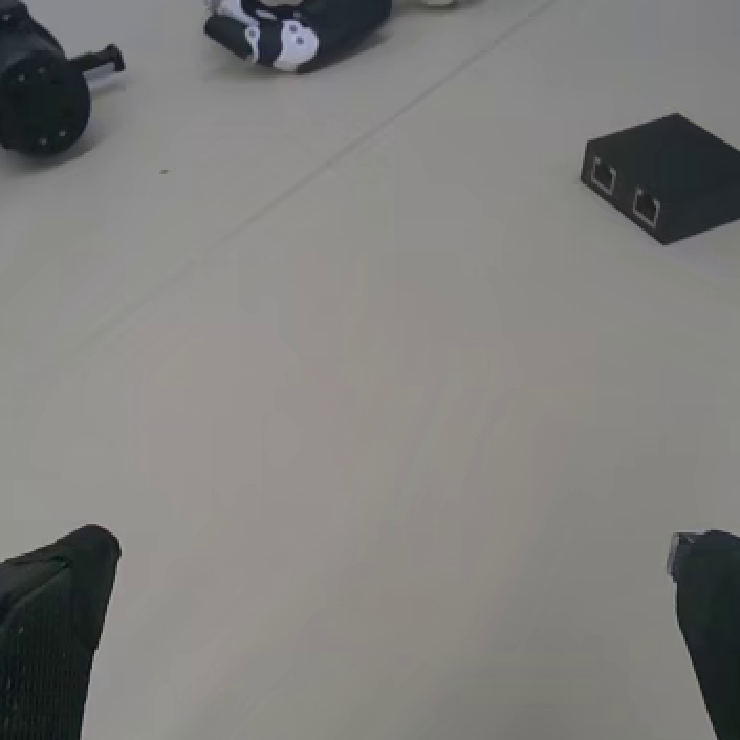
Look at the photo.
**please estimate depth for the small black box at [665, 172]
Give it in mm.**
315 millimeters

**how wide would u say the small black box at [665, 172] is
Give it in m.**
0.064 meters

